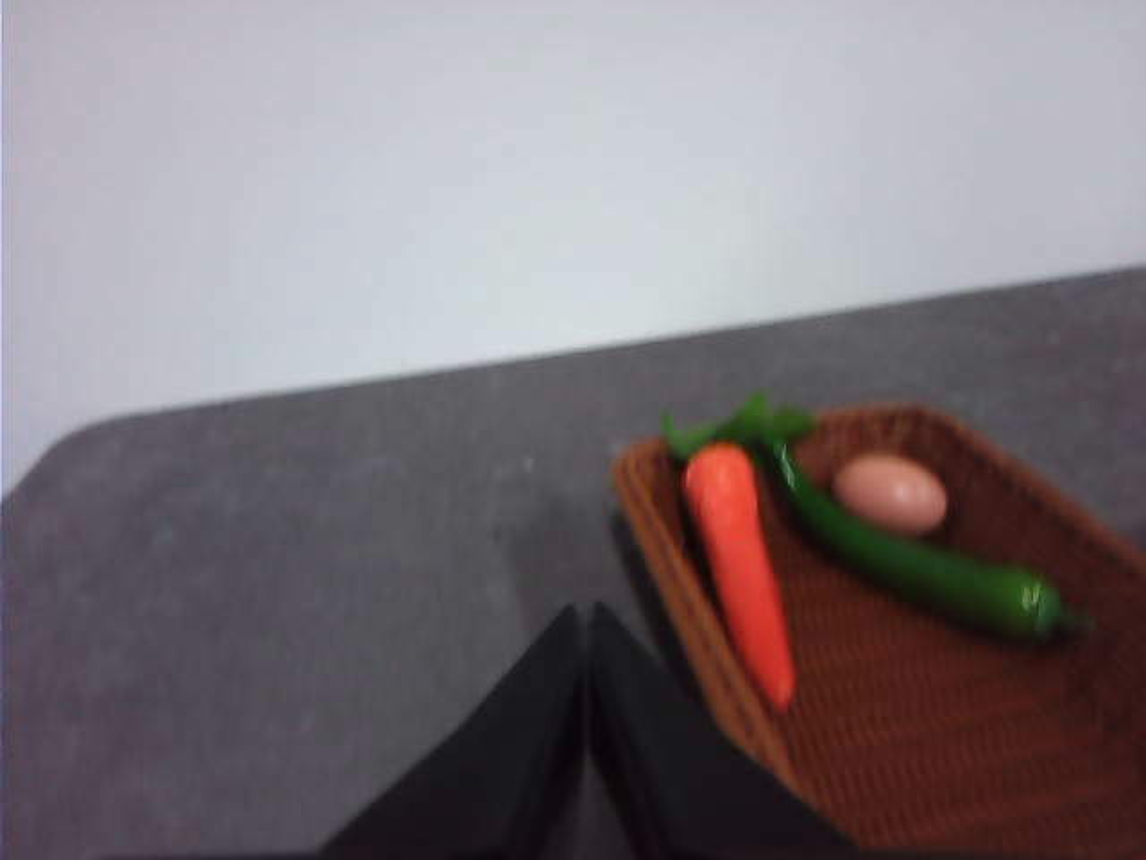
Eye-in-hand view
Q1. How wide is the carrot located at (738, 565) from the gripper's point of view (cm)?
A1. Roughly 2.8cm.

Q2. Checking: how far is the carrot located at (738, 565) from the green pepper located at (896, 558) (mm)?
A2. Just about 81mm.

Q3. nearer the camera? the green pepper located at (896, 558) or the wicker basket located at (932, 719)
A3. Should be the wicker basket.

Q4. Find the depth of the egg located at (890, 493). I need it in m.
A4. I'd estimate 0.428m.

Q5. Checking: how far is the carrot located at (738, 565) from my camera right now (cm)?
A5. Around 38.5cm.

